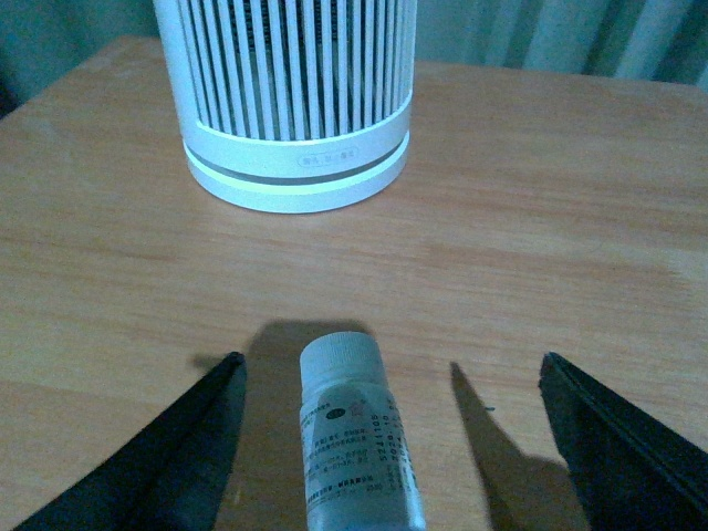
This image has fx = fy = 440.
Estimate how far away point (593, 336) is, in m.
0.17
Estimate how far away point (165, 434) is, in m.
0.07
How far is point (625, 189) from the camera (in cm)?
24.7
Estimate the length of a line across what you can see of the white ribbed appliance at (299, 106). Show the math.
Actual span ≈ 11.7 cm
Opposite edges: (176, 106), (410, 106)
Apparent span = 410 − 176 = 234 px
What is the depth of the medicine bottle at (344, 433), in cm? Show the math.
Actual span ≈ 2.9 cm
Opposite edges: (301, 436), (403, 429)
Apparent span = √((403 − 301)² + (436 − 429)²) = 102 px
Depth = focal length × actual span / apparent span = 440 × 2.9 / 102 = 12.5 cm
